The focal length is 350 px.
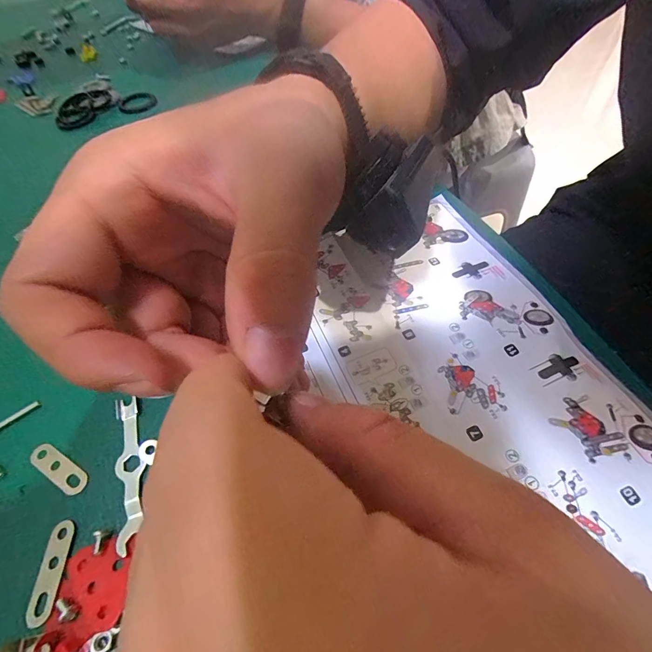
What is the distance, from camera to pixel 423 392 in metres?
0.17

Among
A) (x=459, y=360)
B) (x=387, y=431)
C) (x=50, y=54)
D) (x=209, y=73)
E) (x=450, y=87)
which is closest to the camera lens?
(x=387, y=431)

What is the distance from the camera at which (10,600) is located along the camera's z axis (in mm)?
134

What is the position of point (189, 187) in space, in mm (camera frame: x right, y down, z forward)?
(-40, -41, 103)

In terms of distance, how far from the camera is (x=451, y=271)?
20.8 centimetres

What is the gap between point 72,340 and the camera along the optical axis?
0.279 feet

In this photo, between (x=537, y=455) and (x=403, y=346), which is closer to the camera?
(x=537, y=455)

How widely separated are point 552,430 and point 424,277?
0.10 meters

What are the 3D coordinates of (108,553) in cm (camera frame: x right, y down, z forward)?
(-8.6, 9.1, 13.9)

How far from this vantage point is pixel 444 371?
0.565 feet

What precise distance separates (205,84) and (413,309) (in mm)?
392

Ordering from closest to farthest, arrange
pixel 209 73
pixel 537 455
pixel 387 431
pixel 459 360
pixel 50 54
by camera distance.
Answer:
1. pixel 387 431
2. pixel 537 455
3. pixel 459 360
4. pixel 209 73
5. pixel 50 54

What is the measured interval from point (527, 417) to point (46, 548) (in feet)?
0.69

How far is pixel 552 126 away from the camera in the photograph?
0.67 meters

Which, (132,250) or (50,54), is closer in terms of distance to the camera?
(132,250)

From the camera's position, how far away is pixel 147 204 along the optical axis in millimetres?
99

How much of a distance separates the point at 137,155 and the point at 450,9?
257 mm

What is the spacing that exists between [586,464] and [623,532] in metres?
0.03

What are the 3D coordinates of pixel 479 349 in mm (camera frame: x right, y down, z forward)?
(78, 12, 177)

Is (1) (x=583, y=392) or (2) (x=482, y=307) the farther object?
(2) (x=482, y=307)

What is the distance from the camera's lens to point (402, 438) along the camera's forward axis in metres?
0.08

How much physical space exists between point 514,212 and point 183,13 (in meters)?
0.63

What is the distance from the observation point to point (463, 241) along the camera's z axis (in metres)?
0.22
